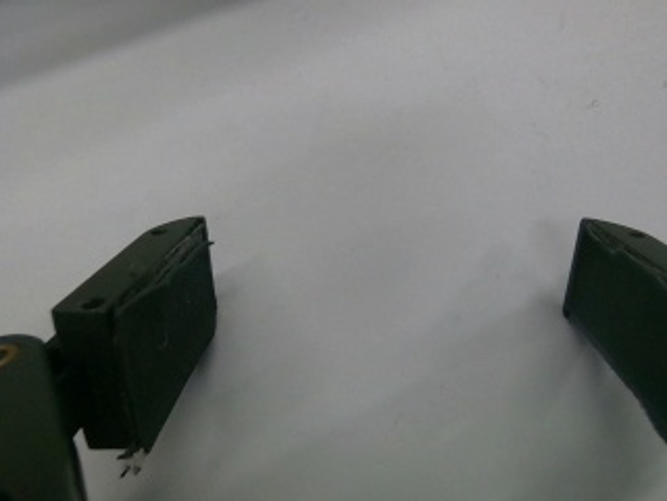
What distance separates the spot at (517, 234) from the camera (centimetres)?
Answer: 11.1 cm
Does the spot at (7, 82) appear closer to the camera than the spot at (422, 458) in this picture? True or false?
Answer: false
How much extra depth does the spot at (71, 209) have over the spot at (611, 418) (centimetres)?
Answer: 2.9 cm
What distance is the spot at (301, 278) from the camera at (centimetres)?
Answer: 10.8 cm
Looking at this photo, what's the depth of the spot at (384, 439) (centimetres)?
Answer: 9.1 cm
